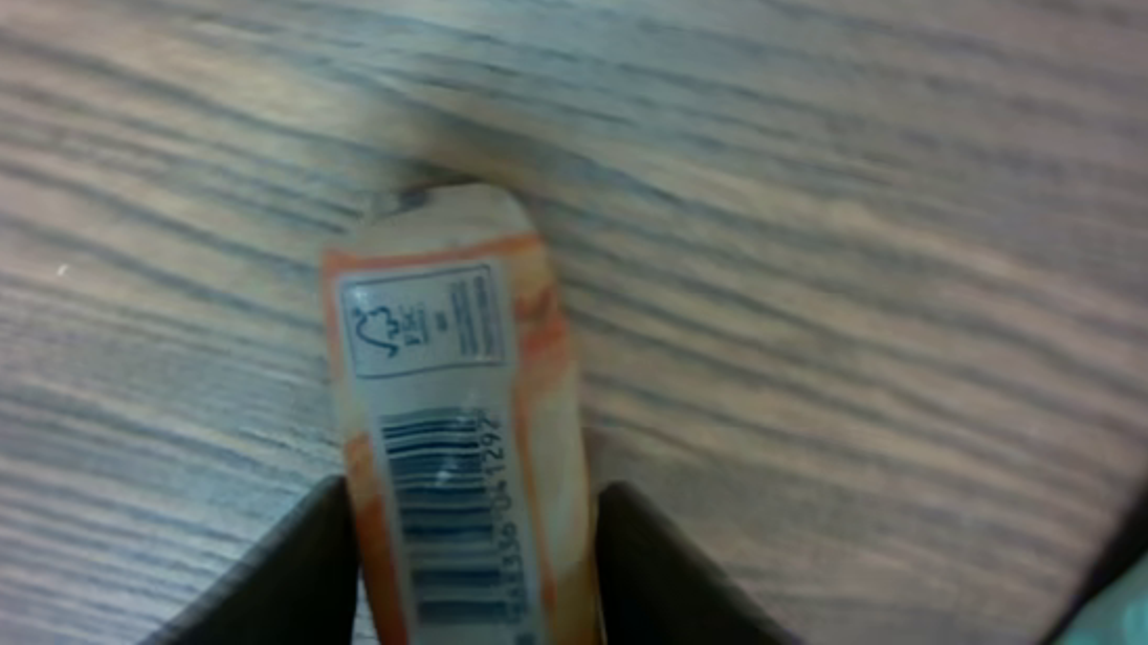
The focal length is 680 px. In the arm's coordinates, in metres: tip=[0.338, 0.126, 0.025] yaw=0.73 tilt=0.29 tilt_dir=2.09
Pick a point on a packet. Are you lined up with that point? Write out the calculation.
Packet: pixel (455, 369)
Going straight down, the gripper lands at: (482, 514)
Error right in the picture ≈ -0.004 m
Error up in the picture ≈ 0.027 m
Picture right, in the arm's axes = (cos(yaw), sin(yaw)) = (cos(0.73), sin(0.73)) = (0.745, 0.667)
Picture up, in the arm's axes = (-sin(yaw), cos(yaw)) = (-0.667, 0.745)
Move = error right × picture right + error up × picture up = -0.004 × (0.745, 0.667) + 0.027 × (-0.667, 0.745) = (-0.021, 0.017) m
Goal = tip + move = (0.338, 0.126) + (-0.021, 0.017) = (0.317, 0.143) m
Distance to move = √((-0.021)² + 0.017²) = 0.027 m
Lined up (within 0.02 m)? 0.027 ≥ 0.02, so no
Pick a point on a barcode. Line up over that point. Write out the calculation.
Barcode: pixel (440, 442)
Going straight down, the gripper lands at: (482, 514)
Error right in the picture ≈ -0.006 m
Error up in the picture ≈ 0.017 m
Picture right, in the arm's axes = (cos(yaw), sin(yaw)) = (cos(0.73), sin(0.73)) = (0.745, 0.667)
Picture up, in the arm's axes = (-sin(yaw), cos(yaw)) = (-0.667, 0.745)
Move = error right × picture right + error up × picture up = -0.006 × (0.745, 0.667) + 0.017 × (-0.667, 0.745) = (-0.016, 0.009) m
Goal = tip + move = (0.338, 0.126) + (-0.016, 0.009) = (0.322, 0.135) m
Distance to move = √((-0.016)² + 0.009²) = 0.018 m
Lined up before the move (within 0.02 m)? 0.018 < 0.02, so yes
